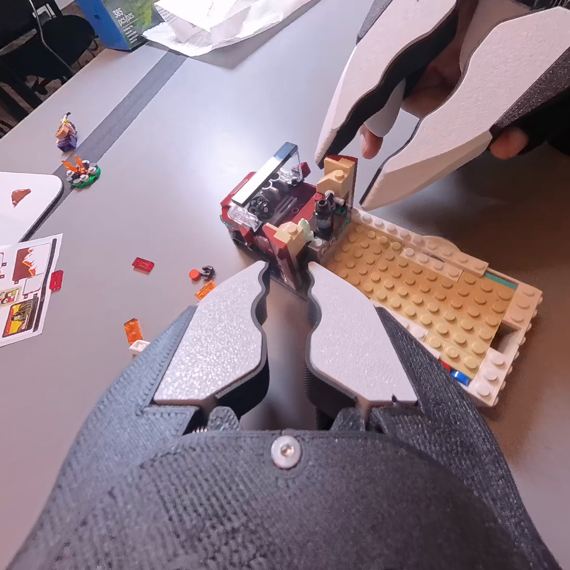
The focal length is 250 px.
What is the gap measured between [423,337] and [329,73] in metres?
0.298

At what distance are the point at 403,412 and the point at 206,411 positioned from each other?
0.049 metres

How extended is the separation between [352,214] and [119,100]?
1.204 ft

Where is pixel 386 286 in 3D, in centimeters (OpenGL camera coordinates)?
(5.5, -0.1, -13.5)

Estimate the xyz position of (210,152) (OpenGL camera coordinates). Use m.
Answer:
(-0.073, 0.132, -0.246)

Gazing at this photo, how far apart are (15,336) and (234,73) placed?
1.151ft

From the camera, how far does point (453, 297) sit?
0.127m

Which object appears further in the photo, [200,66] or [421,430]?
[200,66]

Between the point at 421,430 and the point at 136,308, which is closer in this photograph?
the point at 421,430

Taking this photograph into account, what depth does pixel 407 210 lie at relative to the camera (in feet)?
0.581

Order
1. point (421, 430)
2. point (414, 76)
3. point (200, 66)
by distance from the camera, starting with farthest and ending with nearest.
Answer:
point (200, 66), point (414, 76), point (421, 430)

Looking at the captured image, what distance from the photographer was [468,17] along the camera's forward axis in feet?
0.385

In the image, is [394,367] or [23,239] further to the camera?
[23,239]

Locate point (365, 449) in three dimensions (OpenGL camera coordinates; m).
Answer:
(0.016, -0.033, -0.051)

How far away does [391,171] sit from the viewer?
0.112 meters

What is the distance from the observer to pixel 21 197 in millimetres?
258

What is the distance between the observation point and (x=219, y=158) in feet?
0.786

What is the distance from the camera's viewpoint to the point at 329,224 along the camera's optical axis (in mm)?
132

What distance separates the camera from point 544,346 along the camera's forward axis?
0.127m

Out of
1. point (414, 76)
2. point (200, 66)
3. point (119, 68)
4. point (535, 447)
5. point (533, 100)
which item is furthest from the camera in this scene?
point (119, 68)

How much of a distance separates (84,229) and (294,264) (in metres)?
0.216

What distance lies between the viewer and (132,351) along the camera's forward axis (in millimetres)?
167

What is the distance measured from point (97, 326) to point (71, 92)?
398 millimetres
